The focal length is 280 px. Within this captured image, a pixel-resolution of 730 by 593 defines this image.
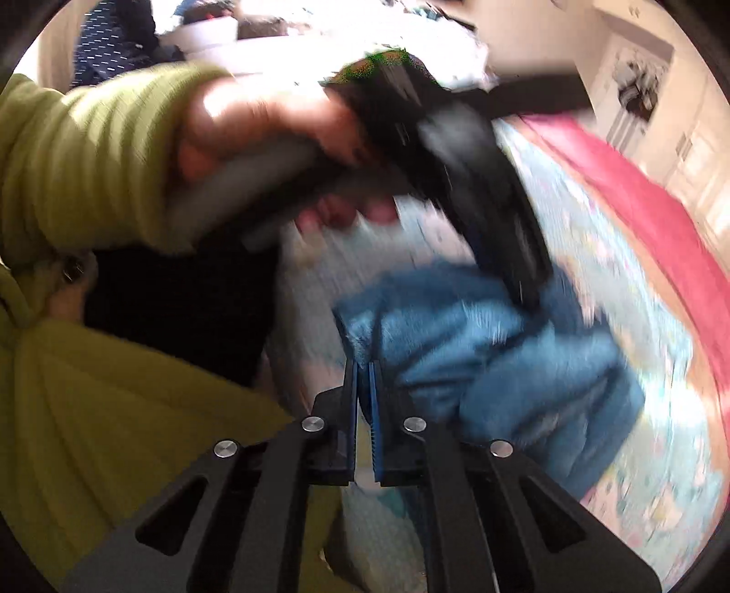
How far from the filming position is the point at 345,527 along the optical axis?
13.1 centimetres

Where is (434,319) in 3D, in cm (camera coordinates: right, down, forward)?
(4.1, 1.1, 15.4)

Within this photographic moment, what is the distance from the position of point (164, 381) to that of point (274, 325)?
0.104 m

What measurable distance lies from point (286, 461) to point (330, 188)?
104 mm

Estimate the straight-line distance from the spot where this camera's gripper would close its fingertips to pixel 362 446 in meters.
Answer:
0.047

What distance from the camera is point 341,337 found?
0.174 m

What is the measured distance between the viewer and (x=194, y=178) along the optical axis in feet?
0.333

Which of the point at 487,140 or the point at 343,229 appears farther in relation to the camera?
the point at 343,229

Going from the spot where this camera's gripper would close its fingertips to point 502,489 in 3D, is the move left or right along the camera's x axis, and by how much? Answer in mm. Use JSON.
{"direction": "right", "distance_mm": 33}

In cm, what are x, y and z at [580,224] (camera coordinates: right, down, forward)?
(34.9, -12.1, 33.5)

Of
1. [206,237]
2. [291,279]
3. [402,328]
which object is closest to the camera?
[206,237]

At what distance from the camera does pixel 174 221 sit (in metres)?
0.109

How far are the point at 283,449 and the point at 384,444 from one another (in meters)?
0.029

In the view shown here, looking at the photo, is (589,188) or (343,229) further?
(589,188)

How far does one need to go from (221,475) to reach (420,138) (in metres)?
0.115

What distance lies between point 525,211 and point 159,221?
0.519 ft

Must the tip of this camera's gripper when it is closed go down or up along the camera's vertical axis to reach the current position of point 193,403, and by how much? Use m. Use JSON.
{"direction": "down", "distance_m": 0.027}

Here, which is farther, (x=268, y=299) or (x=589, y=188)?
(x=589, y=188)

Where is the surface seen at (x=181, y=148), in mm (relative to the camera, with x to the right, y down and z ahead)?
(-81, -69, 93)

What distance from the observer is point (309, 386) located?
0.175 m

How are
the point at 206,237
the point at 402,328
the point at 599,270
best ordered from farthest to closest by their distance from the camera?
the point at 599,270 > the point at 402,328 > the point at 206,237

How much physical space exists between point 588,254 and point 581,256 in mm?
25

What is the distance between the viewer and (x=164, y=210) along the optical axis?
0.105m

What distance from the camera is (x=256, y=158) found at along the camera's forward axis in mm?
101

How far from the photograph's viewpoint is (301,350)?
0.186m

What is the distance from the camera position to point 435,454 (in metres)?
0.064

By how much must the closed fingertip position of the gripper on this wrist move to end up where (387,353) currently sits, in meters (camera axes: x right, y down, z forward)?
(0.013, -0.008, 0.021)
